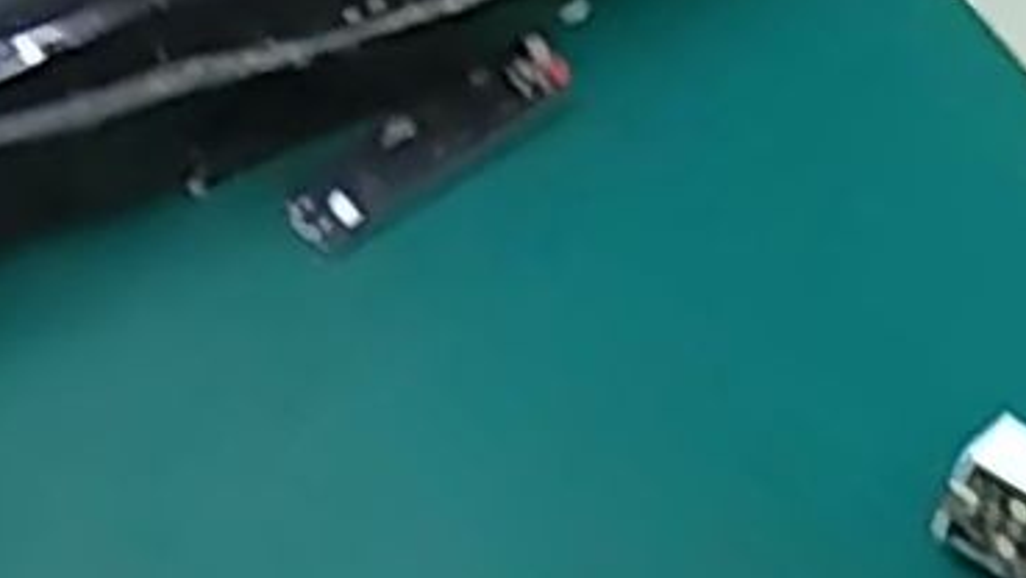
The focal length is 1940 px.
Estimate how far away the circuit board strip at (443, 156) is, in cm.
55.9
